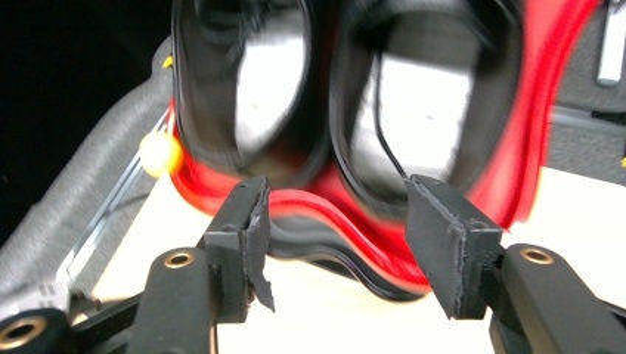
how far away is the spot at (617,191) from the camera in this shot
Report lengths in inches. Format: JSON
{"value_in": 20.3}
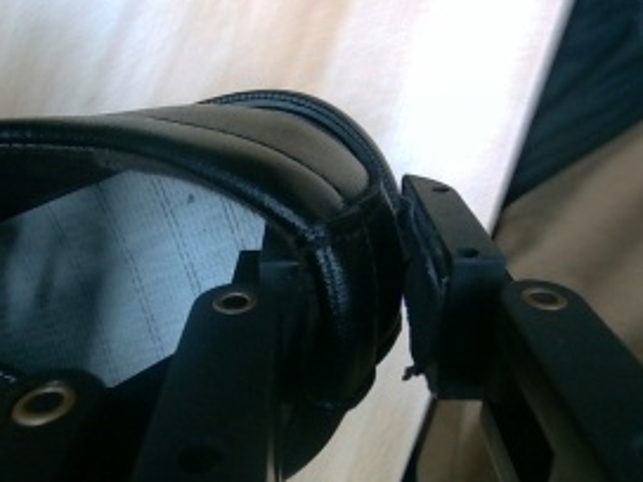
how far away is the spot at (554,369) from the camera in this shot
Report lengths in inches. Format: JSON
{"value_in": 2.5}
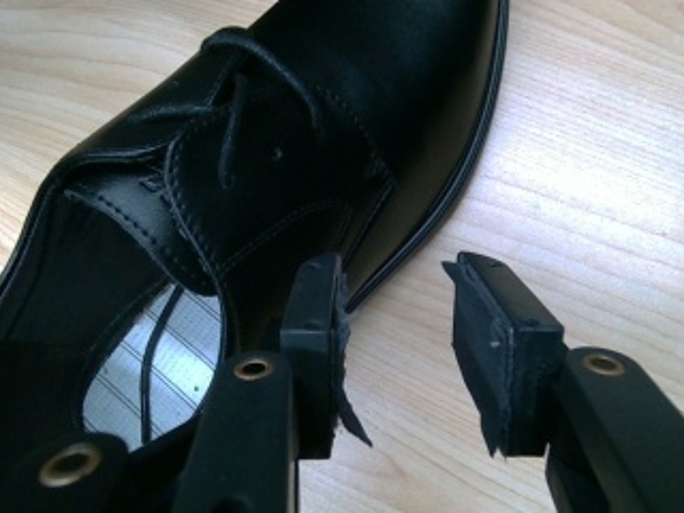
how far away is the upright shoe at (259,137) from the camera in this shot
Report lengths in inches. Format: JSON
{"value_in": 5.1}
